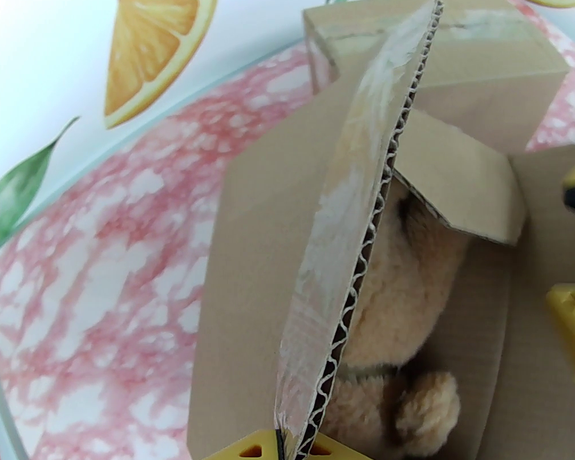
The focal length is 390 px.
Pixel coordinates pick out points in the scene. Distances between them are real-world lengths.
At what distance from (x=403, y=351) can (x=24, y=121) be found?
1.598 feet

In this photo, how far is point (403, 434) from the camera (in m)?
0.172

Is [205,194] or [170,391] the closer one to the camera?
[170,391]

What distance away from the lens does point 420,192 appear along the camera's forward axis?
0.141 metres

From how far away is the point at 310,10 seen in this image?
12.10 inches

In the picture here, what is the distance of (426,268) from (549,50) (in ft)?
0.893

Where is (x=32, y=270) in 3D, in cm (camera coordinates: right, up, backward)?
(-34.8, -5.0, -43.5)

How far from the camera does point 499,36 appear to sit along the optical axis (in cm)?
27.2

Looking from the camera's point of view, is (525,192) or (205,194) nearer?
(525,192)

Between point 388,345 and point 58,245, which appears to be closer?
point 388,345

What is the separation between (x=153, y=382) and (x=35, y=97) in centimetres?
36.8

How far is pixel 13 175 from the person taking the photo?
431 mm

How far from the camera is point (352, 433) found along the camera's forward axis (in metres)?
0.169

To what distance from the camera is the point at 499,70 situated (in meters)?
0.259

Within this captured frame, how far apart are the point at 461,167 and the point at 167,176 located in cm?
37.5

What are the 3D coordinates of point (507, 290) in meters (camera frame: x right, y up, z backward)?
(0.123, -0.032, -0.187)

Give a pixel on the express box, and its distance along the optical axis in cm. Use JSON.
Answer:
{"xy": [533, 358], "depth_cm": 15.8}

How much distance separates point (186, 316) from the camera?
1.264ft
